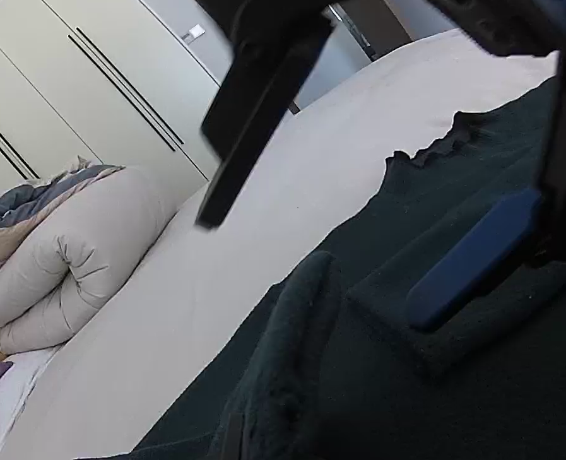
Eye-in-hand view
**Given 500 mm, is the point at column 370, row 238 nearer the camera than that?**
yes

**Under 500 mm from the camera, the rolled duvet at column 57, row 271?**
no

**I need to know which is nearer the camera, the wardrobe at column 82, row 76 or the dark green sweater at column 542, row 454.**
That's the dark green sweater.

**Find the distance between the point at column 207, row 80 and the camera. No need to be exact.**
The camera is 2212 mm from the point at column 207, row 80.

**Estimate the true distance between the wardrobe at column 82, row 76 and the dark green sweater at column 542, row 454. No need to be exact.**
About 2528 mm apart.

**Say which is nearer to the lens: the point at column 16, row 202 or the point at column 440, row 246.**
It's the point at column 440, row 246.

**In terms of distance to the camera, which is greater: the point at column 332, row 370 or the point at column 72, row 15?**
The point at column 72, row 15, it's more distant.

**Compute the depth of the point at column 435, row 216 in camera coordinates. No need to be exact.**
It's roughly 240 mm from the lens.

